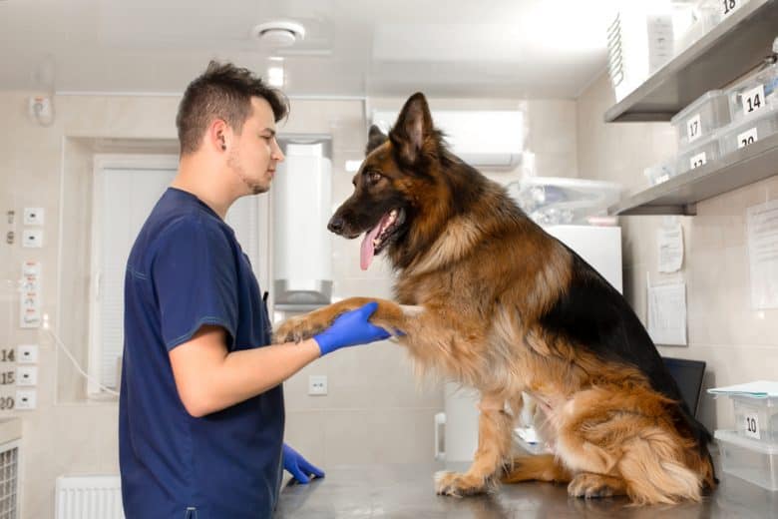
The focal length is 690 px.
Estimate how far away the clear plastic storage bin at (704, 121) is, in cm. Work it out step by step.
Endpoints: (676, 133), (728, 101)
Actual size ≈ 19.6 cm
Size in the image = √((728 - 676)² + (133 - 101)²) = 61 px
Distance = focal length · actual size / size in the image = 690 · 19.6 / 61 = 221.7 cm
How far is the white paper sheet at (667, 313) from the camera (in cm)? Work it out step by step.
Endpoints: (666, 282), (667, 346)
Actual size ≈ 28.1 cm
Size in the image = √((667 - 666)² + (346 - 282)²) = 64 px
Distance = focal length · actual size / size in the image = 690 · 28.1 / 64 = 303.0 cm
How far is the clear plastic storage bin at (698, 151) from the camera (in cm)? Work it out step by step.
Endpoints: (676, 164), (719, 144)
Actual size ≈ 15.0 cm
Size in the image = √((719 - 676)² + (164 - 144)²) = 47 px
Distance = focal length · actual size / size in the image = 690 · 15.0 / 47 = 220.2 cm
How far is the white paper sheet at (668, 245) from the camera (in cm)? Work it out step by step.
Endpoints: (670, 224), (671, 273)
Actual size ≈ 21.4 cm
Size in the image = √((671 - 670)² + (273 - 224)²) = 49 px
Distance = focal length · actual size / size in the image = 690 · 21.4 / 49 = 301.3 cm
